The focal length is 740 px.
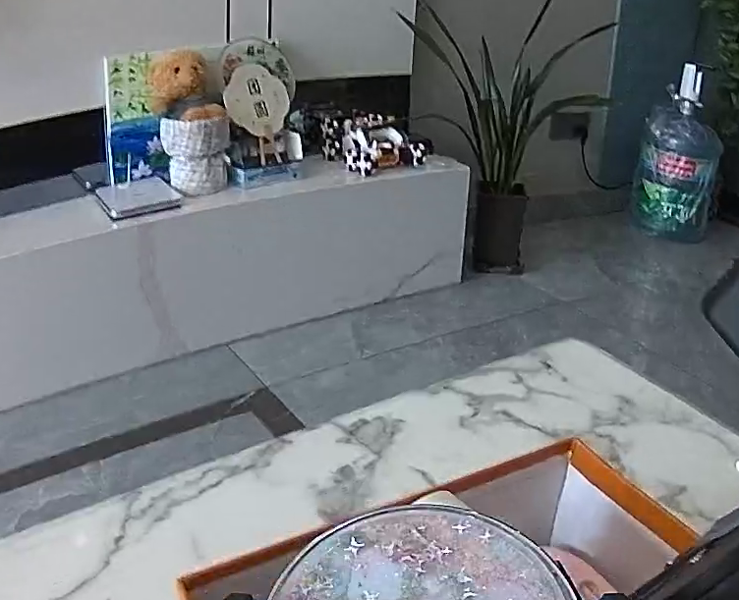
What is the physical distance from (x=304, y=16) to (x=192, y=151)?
44.1cm

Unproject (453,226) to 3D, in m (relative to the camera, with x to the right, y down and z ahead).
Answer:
(0.198, -0.179, 1.751)

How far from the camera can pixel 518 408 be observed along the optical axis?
596mm

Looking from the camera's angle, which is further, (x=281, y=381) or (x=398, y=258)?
(x=398, y=258)

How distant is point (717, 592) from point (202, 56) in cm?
152.5

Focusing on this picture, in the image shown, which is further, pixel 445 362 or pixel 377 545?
pixel 445 362

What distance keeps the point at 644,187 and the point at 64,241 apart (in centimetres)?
175.5

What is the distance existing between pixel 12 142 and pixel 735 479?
58.17 inches

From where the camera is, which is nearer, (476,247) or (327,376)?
(327,376)

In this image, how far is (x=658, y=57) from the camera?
7.448 ft

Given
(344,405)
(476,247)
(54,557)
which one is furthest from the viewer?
(476,247)

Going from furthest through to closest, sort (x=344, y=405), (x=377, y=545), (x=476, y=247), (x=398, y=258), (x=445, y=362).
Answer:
(x=476, y=247) → (x=398, y=258) → (x=445, y=362) → (x=344, y=405) → (x=377, y=545)

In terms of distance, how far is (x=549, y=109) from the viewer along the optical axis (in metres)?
1.645

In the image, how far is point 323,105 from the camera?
5.705 ft

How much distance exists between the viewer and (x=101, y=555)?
1.422ft

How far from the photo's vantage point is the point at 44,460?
117.0cm

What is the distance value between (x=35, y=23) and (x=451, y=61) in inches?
40.31

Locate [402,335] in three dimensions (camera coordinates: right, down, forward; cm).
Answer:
(7.1, 7.6, 159.0)

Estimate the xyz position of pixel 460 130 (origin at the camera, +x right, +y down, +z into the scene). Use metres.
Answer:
(0.236, -0.462, 1.935)

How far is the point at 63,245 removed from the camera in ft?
4.149

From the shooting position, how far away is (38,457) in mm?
1176

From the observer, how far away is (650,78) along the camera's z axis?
2.286 meters

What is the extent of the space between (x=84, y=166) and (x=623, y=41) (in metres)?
1.637
